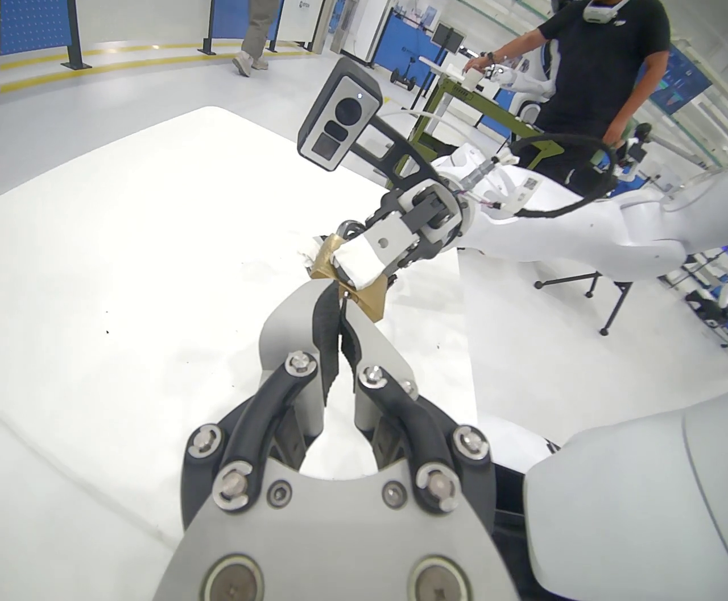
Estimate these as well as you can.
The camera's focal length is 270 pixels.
The distance between the lens and the point at (x=460, y=335) is 39.9 cm.
The point at (x=163, y=386) has a depth from the camera of 21.8 cm.
Of the pair the point at (x=102, y=293) and the point at (x=282, y=231), the one farther out is the point at (x=282, y=231).
The 3D distance between the point at (x=282, y=231) and the point at (x=158, y=430) comes to 28.1 cm.
Seen from the camera, of the point at (x=158, y=430) and the point at (x=253, y=32) the further one is the point at (x=253, y=32).
